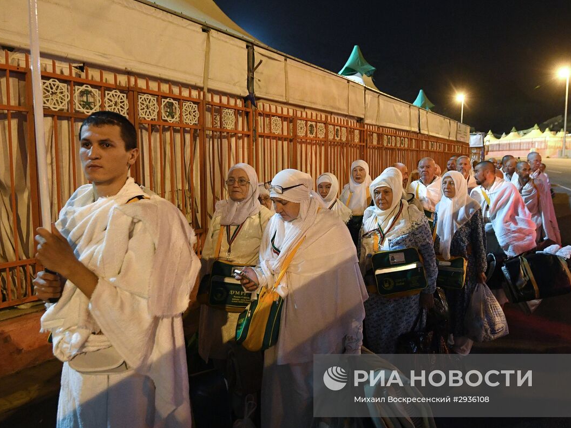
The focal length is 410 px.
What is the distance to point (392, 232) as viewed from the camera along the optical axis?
309cm

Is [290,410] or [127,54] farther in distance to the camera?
[127,54]

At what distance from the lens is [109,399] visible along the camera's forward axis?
1664 mm

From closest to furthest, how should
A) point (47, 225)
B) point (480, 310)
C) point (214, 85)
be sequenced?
point (47, 225), point (480, 310), point (214, 85)

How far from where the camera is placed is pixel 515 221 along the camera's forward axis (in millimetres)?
4632

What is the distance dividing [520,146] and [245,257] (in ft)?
169

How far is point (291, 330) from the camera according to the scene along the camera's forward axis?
2.38 meters

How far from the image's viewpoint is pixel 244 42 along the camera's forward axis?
236 inches

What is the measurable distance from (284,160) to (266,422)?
15.3ft

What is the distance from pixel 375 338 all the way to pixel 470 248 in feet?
4.47

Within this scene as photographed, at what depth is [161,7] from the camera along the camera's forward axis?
4937 mm

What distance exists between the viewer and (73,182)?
3.98m

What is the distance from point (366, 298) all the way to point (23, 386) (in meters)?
2.84

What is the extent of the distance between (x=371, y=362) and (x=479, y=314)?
1.83 metres

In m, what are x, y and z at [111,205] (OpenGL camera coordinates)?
(-0.66, 0.03, -1.61)

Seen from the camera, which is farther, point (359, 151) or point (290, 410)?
point (359, 151)

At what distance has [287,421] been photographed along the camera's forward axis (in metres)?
2.41

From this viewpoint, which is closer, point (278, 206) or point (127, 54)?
point (278, 206)

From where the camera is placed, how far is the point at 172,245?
65.7 inches

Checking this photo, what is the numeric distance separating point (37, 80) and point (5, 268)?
2.79m

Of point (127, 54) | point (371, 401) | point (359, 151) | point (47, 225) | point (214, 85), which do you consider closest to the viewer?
point (47, 225)

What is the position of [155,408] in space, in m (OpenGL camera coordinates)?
(-0.54, -0.81, -1.75)

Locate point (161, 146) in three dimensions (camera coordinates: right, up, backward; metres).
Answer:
(-1.33, 0.73, -4.55)
